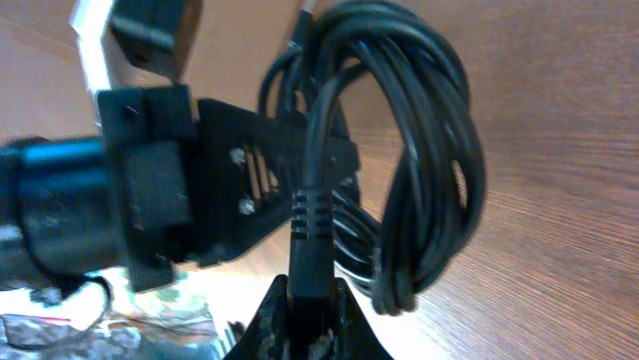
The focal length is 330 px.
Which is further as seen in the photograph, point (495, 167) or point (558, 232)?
point (495, 167)

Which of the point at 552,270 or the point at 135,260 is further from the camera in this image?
the point at 552,270

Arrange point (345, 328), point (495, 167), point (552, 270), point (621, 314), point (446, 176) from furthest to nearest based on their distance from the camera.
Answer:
point (495, 167)
point (552, 270)
point (621, 314)
point (446, 176)
point (345, 328)

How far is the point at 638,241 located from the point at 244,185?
207 millimetres

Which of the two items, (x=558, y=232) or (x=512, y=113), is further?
(x=512, y=113)

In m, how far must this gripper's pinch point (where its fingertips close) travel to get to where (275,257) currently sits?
0.423

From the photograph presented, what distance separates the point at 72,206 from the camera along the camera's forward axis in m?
0.110

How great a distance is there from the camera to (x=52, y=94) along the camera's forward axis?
0.639 m

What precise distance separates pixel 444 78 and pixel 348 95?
372 mm

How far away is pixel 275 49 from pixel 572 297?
794 mm

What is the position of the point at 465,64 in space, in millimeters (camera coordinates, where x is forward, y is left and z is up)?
(307, -142, 108)

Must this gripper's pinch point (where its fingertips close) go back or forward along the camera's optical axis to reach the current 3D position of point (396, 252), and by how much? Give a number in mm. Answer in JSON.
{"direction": "forward", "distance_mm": 19}

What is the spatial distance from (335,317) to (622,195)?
20.3 centimetres

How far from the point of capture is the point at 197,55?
75.3 cm

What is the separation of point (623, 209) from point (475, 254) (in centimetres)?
9.1

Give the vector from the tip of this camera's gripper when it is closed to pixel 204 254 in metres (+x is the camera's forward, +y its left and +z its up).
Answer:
(0.029, 0.043, 0.006)

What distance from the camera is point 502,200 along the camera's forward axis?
237mm

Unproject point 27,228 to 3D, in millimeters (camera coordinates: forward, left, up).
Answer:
(106, 96, -16)

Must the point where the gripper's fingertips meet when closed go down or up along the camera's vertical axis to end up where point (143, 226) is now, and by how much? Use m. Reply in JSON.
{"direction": "up", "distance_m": 0.019}

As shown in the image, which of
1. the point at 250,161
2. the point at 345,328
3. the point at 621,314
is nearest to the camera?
the point at 345,328

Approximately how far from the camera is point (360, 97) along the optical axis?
442mm

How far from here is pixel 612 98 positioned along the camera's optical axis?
0.200 metres

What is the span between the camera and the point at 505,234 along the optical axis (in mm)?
228

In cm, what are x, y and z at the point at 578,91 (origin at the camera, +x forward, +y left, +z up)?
(21.7, -17.7, 5.9)

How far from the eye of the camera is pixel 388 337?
28.3 centimetres

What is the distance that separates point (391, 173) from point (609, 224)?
187mm

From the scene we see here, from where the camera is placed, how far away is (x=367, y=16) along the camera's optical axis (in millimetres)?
111
